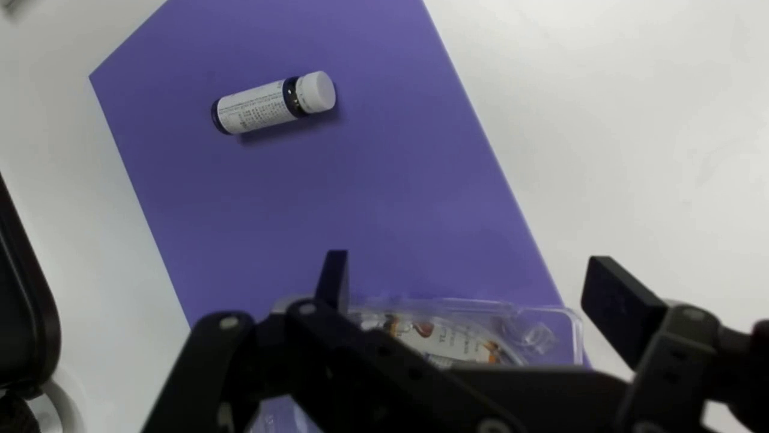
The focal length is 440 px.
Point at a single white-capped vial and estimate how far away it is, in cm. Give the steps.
Position in the image: (264, 107)
Edges: (213, 121), (334, 86)
Apparent size = √((334 - 213)² + (121 - 86)²) = 126 px
Actual size ≈ 8.1 cm
Distance = focal length · actual size / apparent size = 440 · 8.1 / 126 = 28.3 cm
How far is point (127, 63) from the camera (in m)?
0.33
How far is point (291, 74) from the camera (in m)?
0.28
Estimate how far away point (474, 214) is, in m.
0.24
